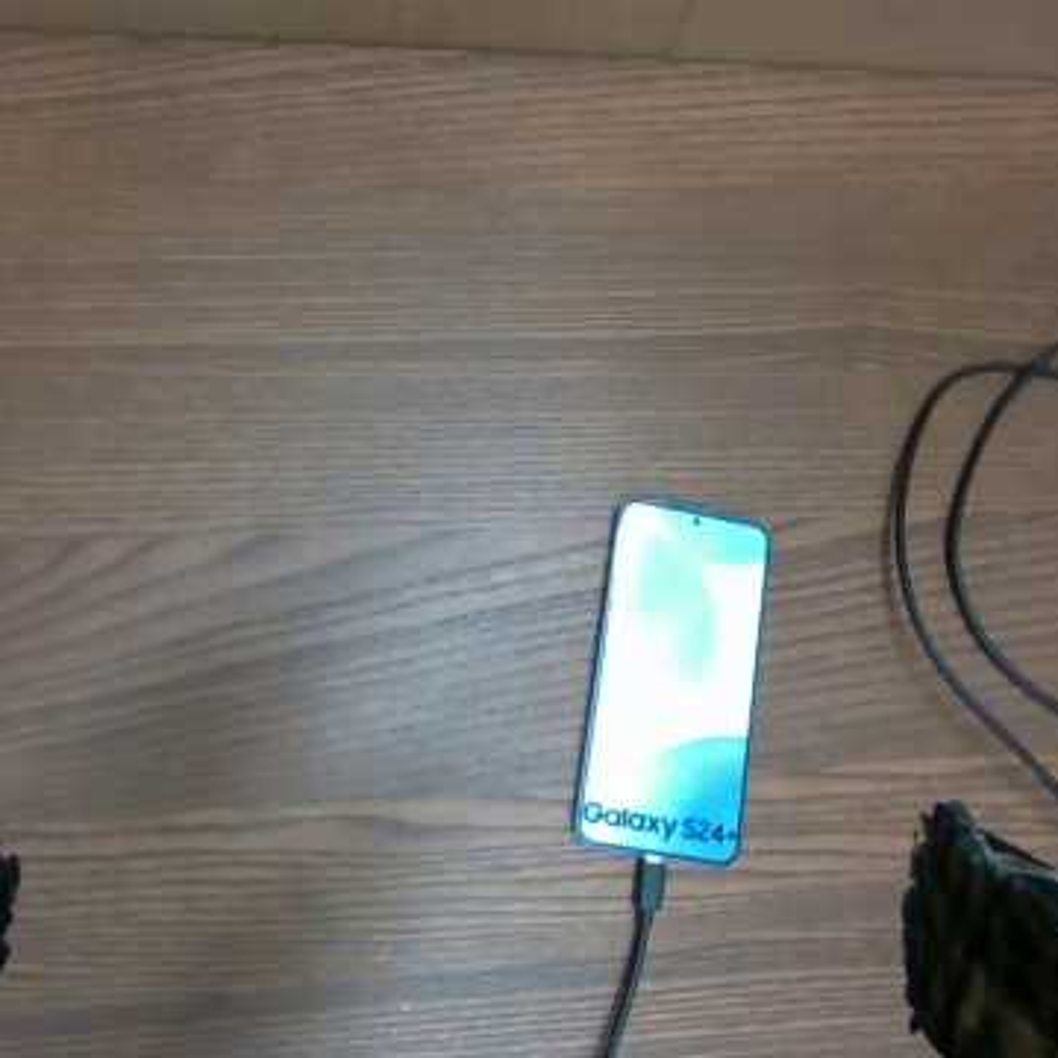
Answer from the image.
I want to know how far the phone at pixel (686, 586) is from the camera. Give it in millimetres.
It's about 446 millimetres away.
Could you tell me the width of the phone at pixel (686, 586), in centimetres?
7.6 centimetres
